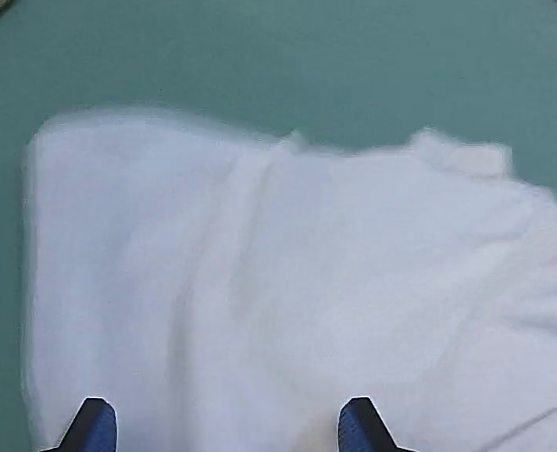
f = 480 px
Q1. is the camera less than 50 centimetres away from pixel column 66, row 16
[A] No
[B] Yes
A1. B

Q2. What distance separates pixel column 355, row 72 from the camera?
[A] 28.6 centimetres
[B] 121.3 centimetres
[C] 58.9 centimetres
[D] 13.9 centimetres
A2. A

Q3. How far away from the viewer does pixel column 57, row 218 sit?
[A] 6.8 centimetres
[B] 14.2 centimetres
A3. B

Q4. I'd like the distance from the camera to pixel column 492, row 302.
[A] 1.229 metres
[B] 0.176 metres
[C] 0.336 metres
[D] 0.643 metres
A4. B

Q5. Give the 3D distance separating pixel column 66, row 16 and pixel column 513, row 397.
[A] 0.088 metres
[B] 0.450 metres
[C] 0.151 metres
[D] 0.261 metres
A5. D

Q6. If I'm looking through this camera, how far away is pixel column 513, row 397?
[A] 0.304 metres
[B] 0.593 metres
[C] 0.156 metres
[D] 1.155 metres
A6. C

